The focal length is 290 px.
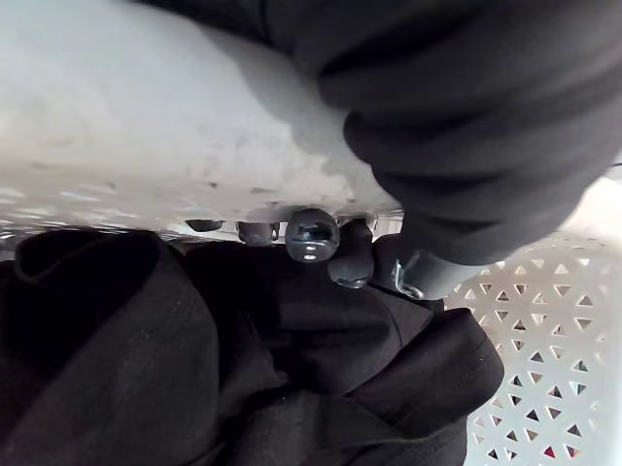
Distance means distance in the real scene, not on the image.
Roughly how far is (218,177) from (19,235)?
0.249ft

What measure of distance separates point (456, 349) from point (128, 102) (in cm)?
14.5

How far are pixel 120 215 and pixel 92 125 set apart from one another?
0.042 m

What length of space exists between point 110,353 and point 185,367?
0.054 feet

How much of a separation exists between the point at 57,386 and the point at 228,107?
0.209 ft

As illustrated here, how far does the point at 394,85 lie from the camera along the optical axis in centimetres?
4.5

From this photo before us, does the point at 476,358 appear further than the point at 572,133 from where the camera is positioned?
Yes

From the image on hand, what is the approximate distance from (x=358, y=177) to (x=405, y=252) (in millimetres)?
28

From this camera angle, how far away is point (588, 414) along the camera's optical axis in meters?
0.138

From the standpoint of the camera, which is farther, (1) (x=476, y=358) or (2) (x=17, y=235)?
(1) (x=476, y=358)

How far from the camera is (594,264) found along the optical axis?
0.495ft

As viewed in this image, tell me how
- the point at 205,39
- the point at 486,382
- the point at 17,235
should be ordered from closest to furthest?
the point at 205,39
the point at 17,235
the point at 486,382

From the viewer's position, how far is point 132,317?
6.8cm

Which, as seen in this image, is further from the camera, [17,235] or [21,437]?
[17,235]

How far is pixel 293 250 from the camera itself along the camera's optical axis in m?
0.088

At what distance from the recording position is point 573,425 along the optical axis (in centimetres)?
14.1

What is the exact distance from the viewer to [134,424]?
0.204 feet

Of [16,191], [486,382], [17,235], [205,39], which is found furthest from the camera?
[486,382]

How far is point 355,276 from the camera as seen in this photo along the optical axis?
10.1cm

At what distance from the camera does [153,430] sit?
6.4cm

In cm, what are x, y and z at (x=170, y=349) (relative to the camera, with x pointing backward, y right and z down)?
(-7.2, -3.6, 2.6)

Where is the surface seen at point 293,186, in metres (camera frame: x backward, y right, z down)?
(-0.073, -0.006, -0.014)

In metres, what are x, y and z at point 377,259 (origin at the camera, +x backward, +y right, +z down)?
(-0.109, 0.022, 0.007)
